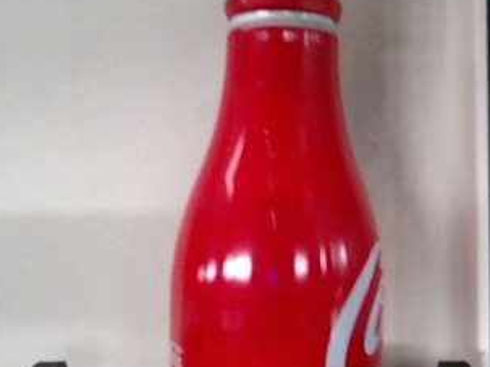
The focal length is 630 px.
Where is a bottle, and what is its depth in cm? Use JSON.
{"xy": [275, 303], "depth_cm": 14.3}
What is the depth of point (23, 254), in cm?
20.7
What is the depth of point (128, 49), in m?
0.203
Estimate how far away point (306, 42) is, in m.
0.155
